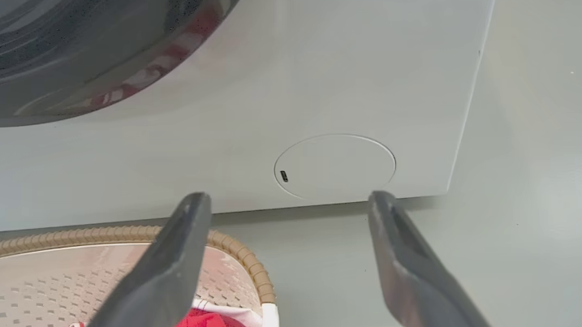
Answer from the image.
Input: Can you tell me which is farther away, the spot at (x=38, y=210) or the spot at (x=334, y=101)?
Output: The spot at (x=38, y=210).
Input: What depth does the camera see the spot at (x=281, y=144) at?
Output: 361 mm.
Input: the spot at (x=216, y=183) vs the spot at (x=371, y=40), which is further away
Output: The spot at (x=216, y=183).
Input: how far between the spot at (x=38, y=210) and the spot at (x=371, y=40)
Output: 402 mm.
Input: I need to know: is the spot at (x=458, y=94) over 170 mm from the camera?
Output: Yes.
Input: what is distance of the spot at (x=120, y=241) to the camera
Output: 301 mm.
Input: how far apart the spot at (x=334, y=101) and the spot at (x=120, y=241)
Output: 196 mm.
